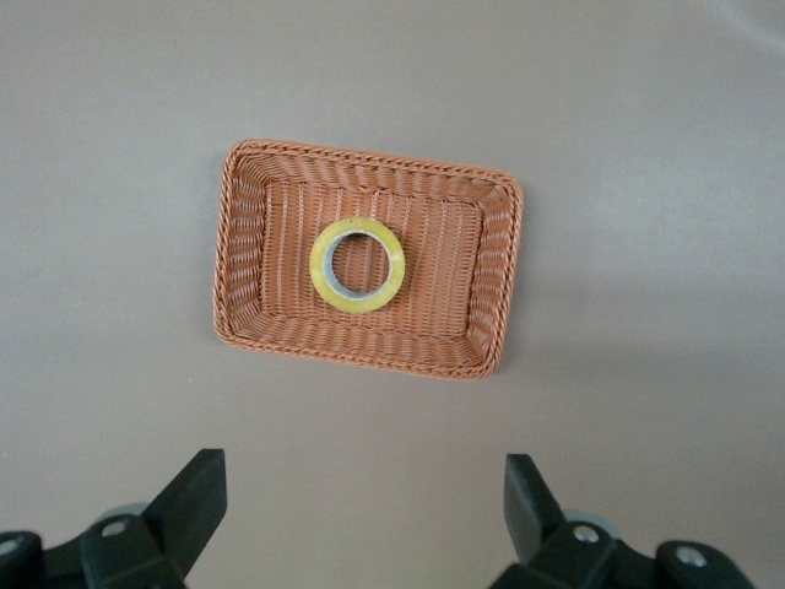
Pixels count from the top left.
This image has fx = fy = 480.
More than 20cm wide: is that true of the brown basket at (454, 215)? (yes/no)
yes
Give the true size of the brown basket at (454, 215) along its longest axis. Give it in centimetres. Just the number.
34.5
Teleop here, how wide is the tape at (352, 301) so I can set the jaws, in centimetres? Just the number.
11.3
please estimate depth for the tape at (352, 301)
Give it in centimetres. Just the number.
57.8
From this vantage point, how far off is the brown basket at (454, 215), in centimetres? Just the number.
59.6
